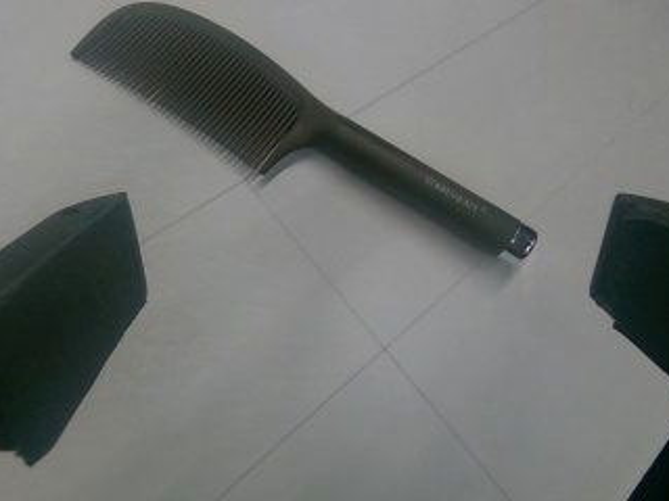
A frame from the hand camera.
Give me the direct distance from the comb near (x=314, y=126) to the spot at pixel (x=358, y=439). Answer in mm. Format: JSON
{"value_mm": 129}
Say how far the spot at pixel (x=504, y=44) is from the spot at pixel (x=377, y=466). Answer in mm. Format: JSON
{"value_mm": 227}
I'm wondering how far the spot at pixel (x=13, y=197) is from the spot at pixel (x=224, y=88). Answer in mm. Format: JSON
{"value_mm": 96}
Given the spot at pixel (x=475, y=103) and the comb near (x=314, y=126), return the one farther from the camera. Format: JSON
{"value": "spot at pixel (x=475, y=103)"}
Has the spot at pixel (x=224, y=88) got more than 100 millimeters of space between it and the camera? Format: JSON
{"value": true}
